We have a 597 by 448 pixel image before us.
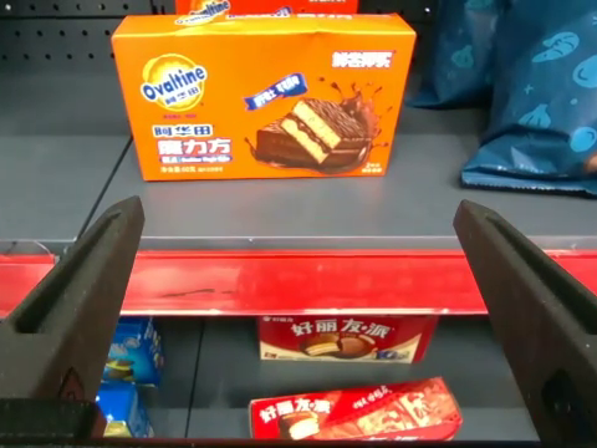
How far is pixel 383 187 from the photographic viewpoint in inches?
13.21

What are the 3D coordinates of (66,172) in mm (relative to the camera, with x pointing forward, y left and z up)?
(328, 194, 43)

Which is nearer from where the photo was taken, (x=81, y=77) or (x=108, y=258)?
(x=108, y=258)

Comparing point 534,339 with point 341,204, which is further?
point 341,204

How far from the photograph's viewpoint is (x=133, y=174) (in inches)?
13.04

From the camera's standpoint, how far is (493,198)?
32.6 centimetres

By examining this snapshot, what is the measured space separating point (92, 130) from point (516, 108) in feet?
1.226

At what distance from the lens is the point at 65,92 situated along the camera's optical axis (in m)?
0.440

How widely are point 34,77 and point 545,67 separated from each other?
1.729ft

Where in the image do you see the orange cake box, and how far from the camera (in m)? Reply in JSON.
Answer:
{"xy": [265, 93], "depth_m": 0.295}

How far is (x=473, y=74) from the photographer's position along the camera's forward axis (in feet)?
1.304

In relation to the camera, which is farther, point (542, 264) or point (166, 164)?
point (166, 164)

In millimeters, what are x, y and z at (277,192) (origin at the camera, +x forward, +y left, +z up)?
(327, 16, 25)

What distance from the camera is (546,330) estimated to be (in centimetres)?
8.6

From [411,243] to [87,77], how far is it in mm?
423

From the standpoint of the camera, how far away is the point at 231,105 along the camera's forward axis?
29.7 cm

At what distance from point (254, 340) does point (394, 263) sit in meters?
0.533

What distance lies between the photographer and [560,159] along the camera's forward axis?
31.5 centimetres
